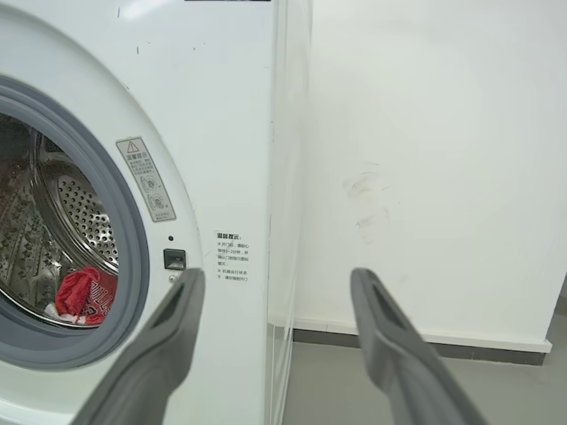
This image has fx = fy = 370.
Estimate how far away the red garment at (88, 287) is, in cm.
54.4
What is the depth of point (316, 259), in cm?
101.2
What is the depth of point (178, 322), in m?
0.088
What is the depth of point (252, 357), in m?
0.382
